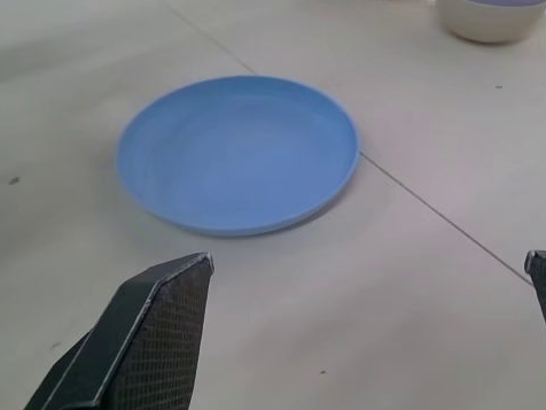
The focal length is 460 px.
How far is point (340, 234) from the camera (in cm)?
34.4
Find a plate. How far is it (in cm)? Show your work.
Location: (238, 153)
Opposite edges: (116, 156), (358, 156)
Apparent span = 358 − 116 = 242 px
Physical span ≈ 19.4 cm
Depth = focal length × physical span / apparent span = 460 × 19.4 / 242 = 36.9 cm
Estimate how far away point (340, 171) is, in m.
0.37
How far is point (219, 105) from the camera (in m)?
0.43
